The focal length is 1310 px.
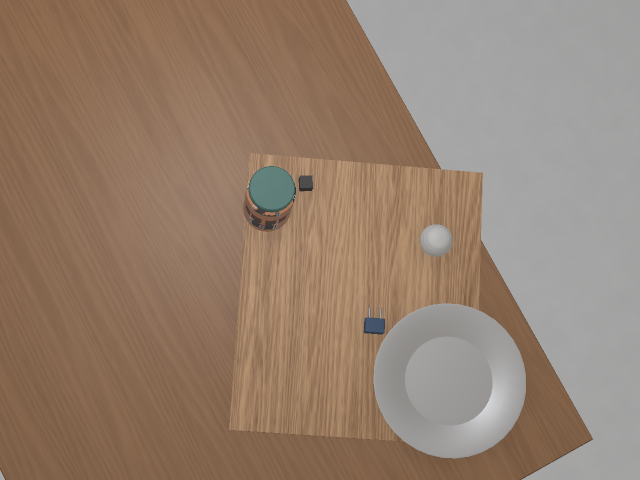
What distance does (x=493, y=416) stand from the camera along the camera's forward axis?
2247 mm

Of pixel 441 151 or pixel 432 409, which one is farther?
pixel 441 151

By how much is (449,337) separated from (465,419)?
5.64 inches

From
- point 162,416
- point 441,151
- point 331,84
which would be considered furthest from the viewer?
point 441,151

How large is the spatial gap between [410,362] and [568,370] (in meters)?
0.986

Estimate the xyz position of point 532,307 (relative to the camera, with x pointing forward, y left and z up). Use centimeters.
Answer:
(316.3, -51.2, -16.3)

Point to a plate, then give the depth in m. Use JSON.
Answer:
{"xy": [449, 380], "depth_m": 2.259}

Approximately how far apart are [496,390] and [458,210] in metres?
0.325

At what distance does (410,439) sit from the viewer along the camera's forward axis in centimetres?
221.9

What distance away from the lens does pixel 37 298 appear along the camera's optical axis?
7.305 feet

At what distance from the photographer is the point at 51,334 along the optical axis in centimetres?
221.6

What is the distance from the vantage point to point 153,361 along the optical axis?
2223 mm

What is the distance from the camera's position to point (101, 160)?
2292mm

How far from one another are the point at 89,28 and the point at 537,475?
1497mm

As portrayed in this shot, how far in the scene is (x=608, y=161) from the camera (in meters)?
3.267

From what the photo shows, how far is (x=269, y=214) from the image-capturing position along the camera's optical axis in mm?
2169

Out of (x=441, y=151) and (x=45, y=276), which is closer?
(x=45, y=276)

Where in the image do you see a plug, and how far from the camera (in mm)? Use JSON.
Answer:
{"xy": [374, 324], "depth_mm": 2253}

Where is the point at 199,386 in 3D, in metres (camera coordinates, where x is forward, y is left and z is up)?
(2.221, 0.204, -0.248)
